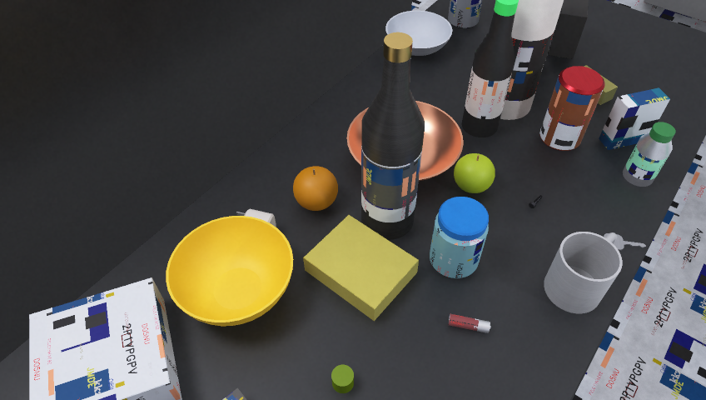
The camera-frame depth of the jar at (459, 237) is 675 millimeters.
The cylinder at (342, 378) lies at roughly 637 millimeters from the camera.
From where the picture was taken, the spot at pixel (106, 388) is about 596 millimeters away.
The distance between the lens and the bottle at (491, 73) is 820 millimeters.
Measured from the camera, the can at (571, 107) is 827 millimeters away.
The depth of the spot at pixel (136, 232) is 1053 millimeters.
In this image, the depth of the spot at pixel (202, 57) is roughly 984 millimeters.
